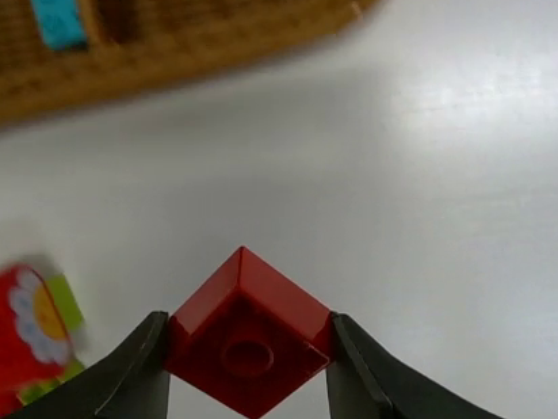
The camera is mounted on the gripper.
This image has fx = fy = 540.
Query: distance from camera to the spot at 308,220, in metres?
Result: 0.27 m.
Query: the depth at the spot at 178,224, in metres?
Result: 0.29 m.
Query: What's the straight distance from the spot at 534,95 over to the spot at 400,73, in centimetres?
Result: 6 cm.
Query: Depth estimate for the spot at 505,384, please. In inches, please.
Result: 11 in.
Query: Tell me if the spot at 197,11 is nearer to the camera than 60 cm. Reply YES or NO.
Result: YES.
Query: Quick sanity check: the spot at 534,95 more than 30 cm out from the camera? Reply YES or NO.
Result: NO.
